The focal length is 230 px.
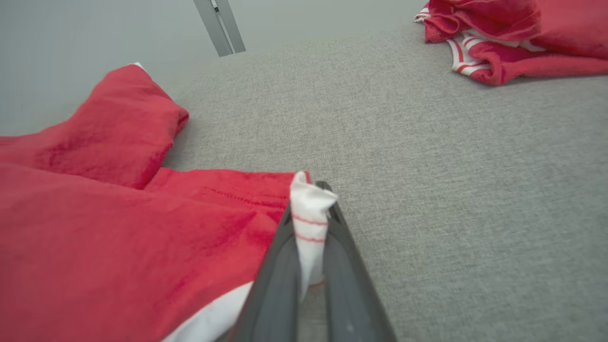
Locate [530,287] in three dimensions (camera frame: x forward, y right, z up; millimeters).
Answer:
(94, 96, -49)

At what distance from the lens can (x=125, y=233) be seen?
9.9 centimetres

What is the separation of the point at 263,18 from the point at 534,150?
62.1 cm

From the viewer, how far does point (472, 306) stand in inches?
3.72

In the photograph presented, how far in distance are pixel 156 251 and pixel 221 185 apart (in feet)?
0.154

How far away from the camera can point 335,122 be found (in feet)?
0.581

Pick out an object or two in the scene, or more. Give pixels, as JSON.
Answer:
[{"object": "white-trimmed hem", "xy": [308, 209]}]

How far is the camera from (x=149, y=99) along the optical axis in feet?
0.594

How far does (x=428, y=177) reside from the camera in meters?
0.133

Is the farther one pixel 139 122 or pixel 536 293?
pixel 139 122

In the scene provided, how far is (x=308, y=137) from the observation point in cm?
17.2

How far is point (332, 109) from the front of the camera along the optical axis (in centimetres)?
18.8

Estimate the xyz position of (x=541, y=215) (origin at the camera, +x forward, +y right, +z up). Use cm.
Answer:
(10.9, 11.6, -2.2)

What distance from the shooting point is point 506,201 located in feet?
0.382

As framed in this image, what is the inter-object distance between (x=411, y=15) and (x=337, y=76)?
20.17 inches

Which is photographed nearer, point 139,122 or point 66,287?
point 66,287

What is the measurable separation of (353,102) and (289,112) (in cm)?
5.3

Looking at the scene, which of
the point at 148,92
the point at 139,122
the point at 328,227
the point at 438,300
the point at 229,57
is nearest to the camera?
the point at 328,227
